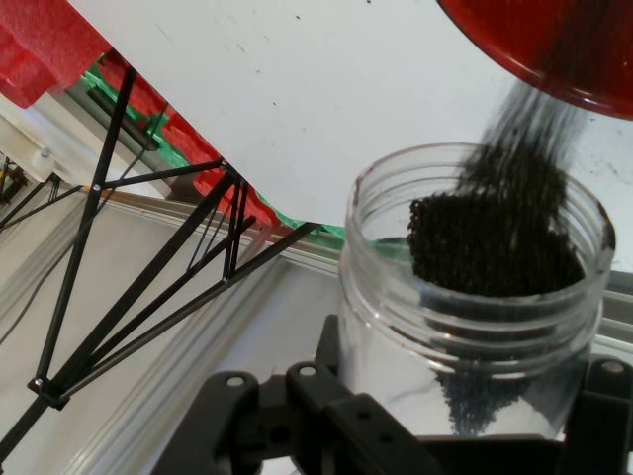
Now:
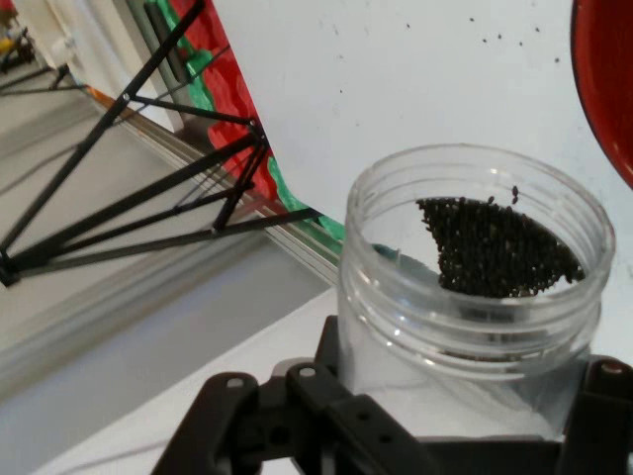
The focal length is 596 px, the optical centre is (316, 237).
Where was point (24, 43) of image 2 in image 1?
[13, 168]
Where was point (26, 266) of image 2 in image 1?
[70, 382]
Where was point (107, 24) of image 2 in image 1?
[65, 124]
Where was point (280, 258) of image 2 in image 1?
[306, 277]
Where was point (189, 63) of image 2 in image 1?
[150, 131]
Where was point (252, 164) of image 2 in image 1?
[239, 200]
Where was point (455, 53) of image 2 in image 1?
[352, 26]
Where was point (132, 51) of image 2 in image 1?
[94, 139]
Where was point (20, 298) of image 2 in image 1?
[87, 408]
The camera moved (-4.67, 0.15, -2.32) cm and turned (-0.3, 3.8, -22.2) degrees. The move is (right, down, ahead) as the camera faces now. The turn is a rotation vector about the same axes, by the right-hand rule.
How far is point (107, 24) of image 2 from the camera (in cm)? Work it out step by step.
In image 1: (65, 124)
Lens distortion: small
Corrected for the turn = (65, 124) rotated by (0.3, -3.8, 22.2) degrees = (82, 21)
Disparity in x = 82 - 107 = -25 px
Pixels from centre = 82 - 316 = -234 px
Depth = (focal length * move right - pixels from centre * move ahead) / disparity = (596 * (-4.67) - (-234) * (-2.32)) / (-25) = (-2783.32 - 542.88) / (-25) = -3326.2 / (-25) = 133.0 cm
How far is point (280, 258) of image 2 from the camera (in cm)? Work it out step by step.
In image 1: (306, 277)
Lens distortion: small
Corrected for the turn = (306, 277) rotated by (0.3, -3.8, 22.2) degrees = (253, 260)
Disparity in x = 253 - 280 = -27 px
Pixels from centre = 253 - 316 = -63 px
Depth = (focal length * move right - pixels from centre * move ahead) / disparity = (596 * (-4.67) - (-63) * (-2.32)) / (-27) = (-2783.32 - 146.16) / (-27) = -2929.48 / (-27) = 108.5 cm
